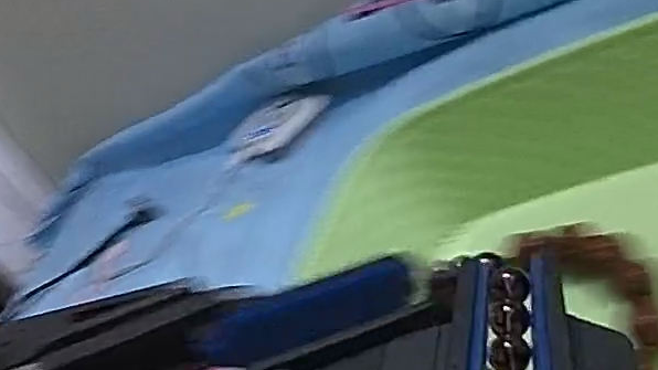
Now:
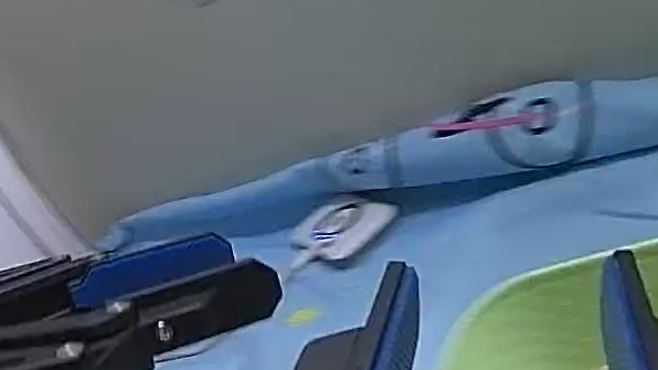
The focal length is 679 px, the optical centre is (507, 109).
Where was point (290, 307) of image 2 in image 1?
[227, 205]
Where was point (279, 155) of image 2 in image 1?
[218, 62]
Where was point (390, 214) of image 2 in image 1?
[320, 105]
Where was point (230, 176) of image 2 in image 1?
[175, 92]
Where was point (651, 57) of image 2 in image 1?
out of view
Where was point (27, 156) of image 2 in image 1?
out of view
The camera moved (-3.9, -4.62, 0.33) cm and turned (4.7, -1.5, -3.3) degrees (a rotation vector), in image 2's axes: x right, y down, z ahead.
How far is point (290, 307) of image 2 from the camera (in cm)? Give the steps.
In image 1: (227, 205)
Lens distortion: too large to triangulate
Estimated depth ≈ 44.3 cm
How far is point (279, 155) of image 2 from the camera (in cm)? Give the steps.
In image 1: (218, 62)
Lens distortion: too large to triangulate
Estimated depth ≈ 53.8 cm
